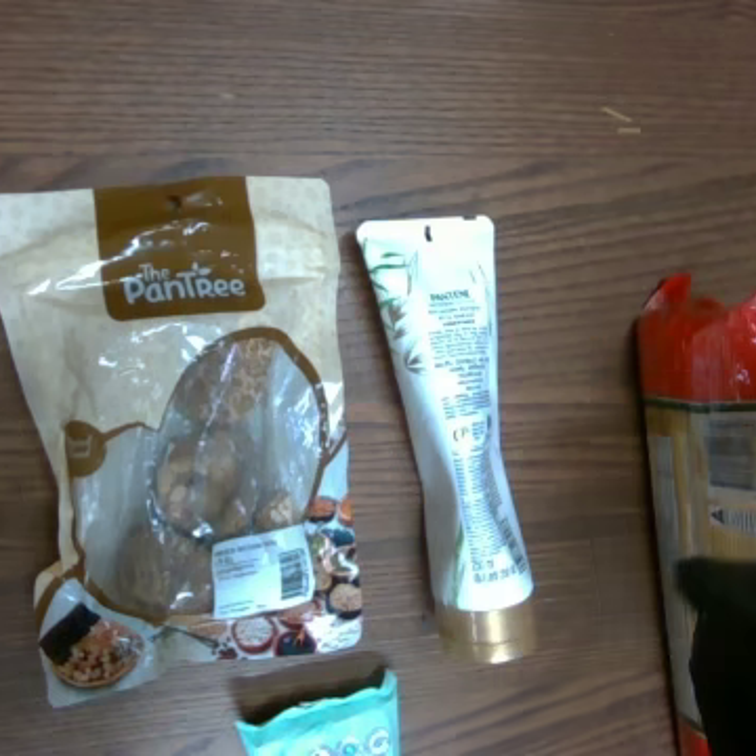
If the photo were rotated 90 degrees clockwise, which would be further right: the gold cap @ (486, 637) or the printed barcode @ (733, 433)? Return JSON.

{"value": "the printed barcode"}

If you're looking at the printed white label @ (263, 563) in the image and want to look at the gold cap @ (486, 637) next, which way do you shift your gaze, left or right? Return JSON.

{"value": "right"}

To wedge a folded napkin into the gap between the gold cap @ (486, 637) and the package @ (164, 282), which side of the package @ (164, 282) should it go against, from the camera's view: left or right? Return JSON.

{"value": "right"}

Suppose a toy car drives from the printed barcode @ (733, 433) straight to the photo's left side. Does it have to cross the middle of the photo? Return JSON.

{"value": "yes"}

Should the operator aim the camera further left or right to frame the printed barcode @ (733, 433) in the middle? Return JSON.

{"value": "right"}

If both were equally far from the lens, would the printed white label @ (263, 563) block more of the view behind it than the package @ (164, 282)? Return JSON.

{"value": "no"}

